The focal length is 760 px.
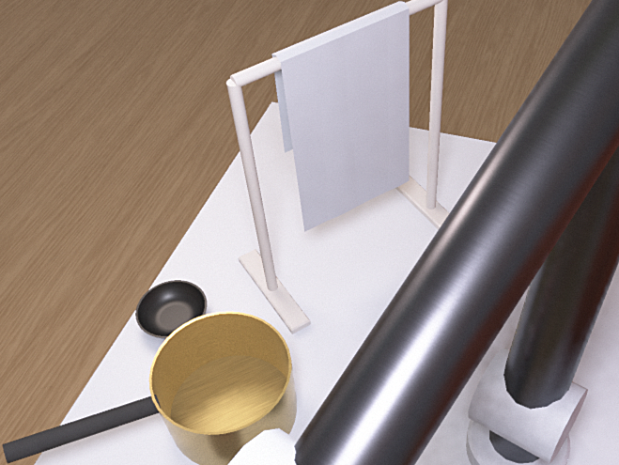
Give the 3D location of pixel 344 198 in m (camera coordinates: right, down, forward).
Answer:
(0.046, -0.045, 1.018)

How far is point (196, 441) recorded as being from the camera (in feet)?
2.820

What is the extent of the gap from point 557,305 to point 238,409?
44.3cm

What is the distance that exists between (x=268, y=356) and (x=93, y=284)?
1348 millimetres

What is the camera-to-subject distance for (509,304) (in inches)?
18.26

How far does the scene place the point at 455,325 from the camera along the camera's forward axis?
17.64 inches

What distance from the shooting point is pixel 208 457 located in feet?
2.912

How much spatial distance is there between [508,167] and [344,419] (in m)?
0.184

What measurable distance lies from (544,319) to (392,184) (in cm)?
38.7

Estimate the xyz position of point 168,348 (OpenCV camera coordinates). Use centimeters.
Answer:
(-17.4, 14.4, 93.9)

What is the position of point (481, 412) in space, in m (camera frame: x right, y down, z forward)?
(0.182, 0.191, 0.806)

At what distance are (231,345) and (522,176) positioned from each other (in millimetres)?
610

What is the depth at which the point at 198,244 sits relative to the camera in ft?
3.825

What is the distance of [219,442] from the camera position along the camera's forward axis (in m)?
0.856

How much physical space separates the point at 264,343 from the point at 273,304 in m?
0.095

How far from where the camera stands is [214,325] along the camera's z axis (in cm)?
96.7

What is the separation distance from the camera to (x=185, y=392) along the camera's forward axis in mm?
985

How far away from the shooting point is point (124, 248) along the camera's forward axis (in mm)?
2301
